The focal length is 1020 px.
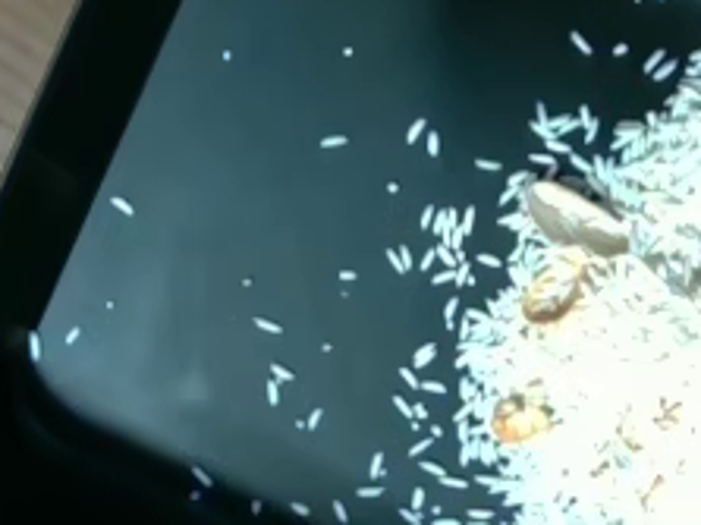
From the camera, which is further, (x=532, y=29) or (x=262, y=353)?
(x=262, y=353)

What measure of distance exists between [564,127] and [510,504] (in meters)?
0.10

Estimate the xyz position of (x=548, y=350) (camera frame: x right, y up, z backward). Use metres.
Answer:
(0.048, -0.021, -0.249)

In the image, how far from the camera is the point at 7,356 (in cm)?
25.6

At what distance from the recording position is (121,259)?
254mm

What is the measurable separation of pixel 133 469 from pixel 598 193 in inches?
5.30

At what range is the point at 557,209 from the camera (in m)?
0.24

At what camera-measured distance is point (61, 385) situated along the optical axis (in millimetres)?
262

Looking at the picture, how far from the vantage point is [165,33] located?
24.1cm

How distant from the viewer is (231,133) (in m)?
0.25

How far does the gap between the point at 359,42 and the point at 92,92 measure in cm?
6.3

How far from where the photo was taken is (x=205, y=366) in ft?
0.85

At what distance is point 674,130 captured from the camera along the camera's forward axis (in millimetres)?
238

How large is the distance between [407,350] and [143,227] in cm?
7.1

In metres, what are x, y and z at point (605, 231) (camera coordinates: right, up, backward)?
(0.061, 0.008, -0.242)

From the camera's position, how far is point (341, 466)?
26.1cm

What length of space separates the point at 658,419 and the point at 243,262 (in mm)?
108

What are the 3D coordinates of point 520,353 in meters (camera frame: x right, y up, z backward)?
(0.041, -0.022, -0.250)

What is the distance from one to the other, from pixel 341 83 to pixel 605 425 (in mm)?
105

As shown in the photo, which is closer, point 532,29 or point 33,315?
point 532,29
